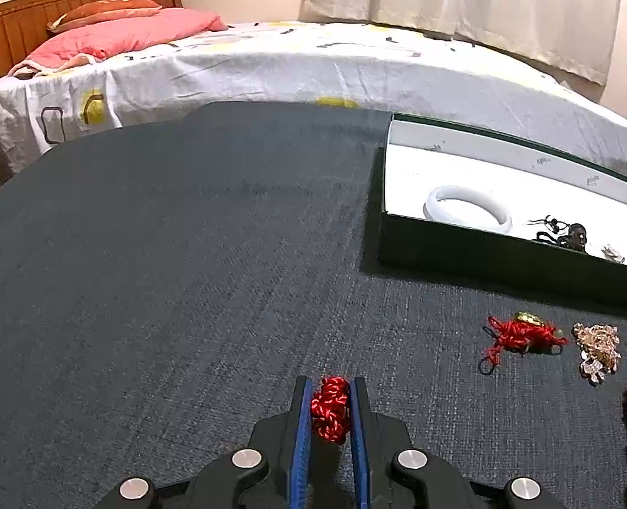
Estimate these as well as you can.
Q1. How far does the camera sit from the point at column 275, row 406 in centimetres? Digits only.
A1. 14.0

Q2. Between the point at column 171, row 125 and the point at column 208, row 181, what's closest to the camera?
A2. point at column 208, row 181

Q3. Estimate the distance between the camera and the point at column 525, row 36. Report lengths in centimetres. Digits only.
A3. 136.9

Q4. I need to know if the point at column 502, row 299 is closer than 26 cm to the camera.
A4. yes

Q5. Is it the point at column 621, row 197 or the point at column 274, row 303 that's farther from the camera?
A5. point at column 621, row 197

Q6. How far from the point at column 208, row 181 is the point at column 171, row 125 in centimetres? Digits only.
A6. 18.8

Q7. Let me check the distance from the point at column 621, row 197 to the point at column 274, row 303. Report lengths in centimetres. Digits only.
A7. 42.4

